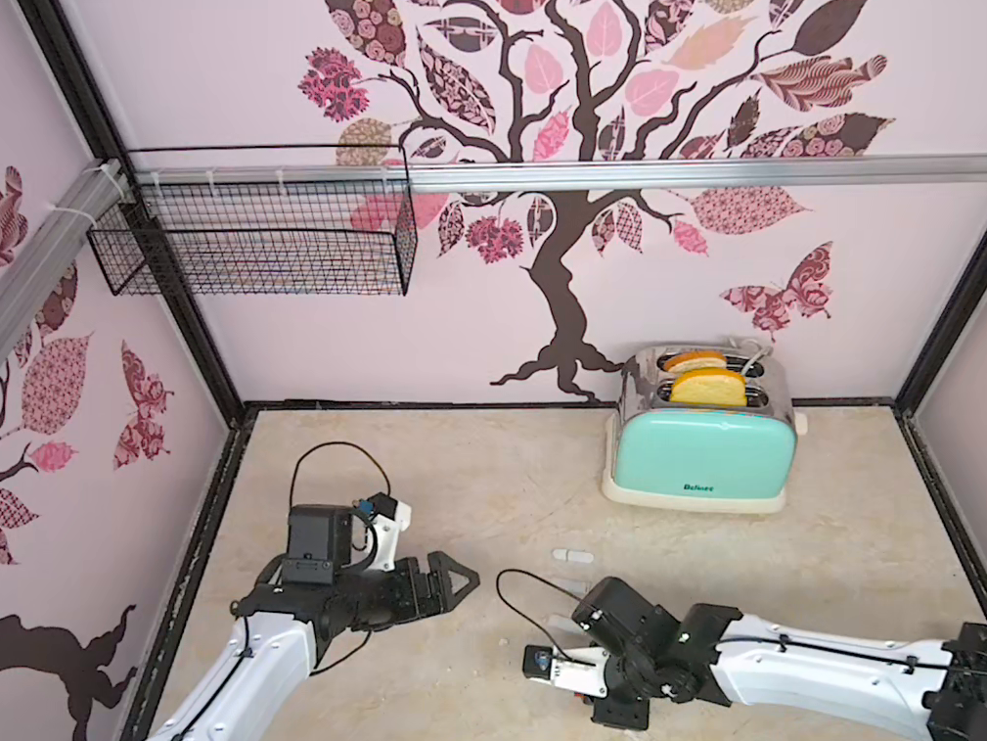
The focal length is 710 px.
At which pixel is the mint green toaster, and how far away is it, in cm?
(694, 432), 98.3 cm
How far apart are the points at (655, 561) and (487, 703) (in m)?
0.316
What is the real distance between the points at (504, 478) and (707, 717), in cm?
47.3
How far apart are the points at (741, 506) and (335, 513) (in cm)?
63.6
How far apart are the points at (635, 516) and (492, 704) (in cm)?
35.8
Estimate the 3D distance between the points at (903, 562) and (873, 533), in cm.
5.8
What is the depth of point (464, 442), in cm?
118.6
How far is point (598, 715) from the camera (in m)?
0.750
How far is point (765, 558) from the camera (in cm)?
103.9
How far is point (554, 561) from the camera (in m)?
1.036
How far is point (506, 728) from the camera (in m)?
0.881
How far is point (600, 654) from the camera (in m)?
0.779
